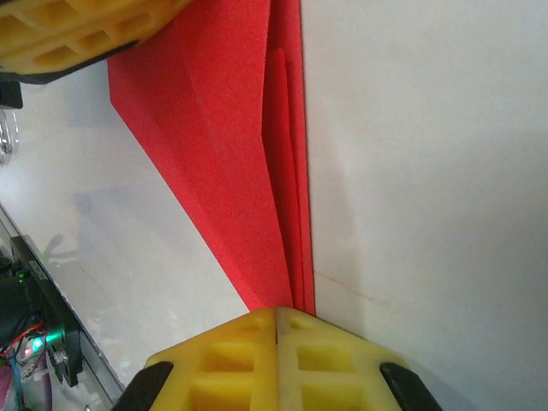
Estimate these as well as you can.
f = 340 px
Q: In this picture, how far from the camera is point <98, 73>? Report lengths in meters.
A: 0.155 meters
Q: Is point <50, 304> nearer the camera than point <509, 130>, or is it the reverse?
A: point <509, 130>
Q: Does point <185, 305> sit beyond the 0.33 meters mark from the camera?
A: no
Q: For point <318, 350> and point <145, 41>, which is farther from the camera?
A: point <145, 41>
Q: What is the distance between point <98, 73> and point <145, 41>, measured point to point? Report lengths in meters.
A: 0.061 meters
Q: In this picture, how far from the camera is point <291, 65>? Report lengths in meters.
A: 0.076 meters
